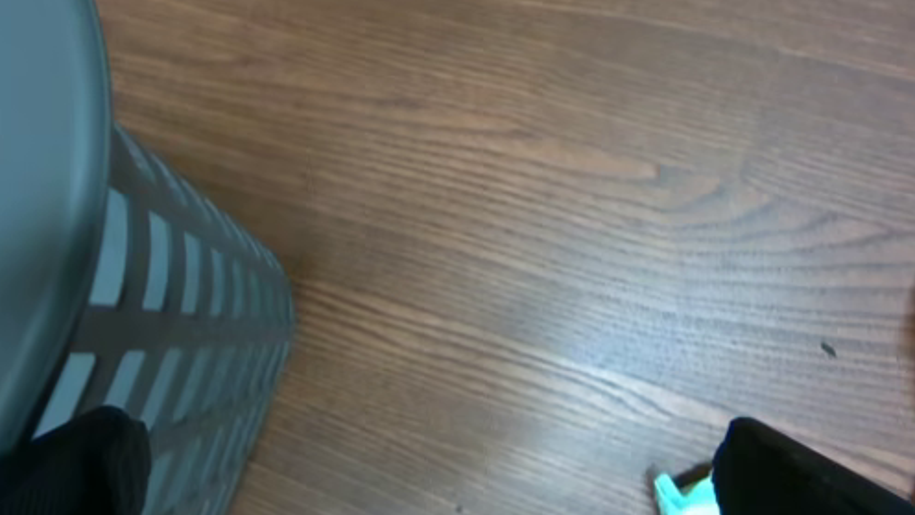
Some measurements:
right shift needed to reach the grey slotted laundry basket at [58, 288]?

No

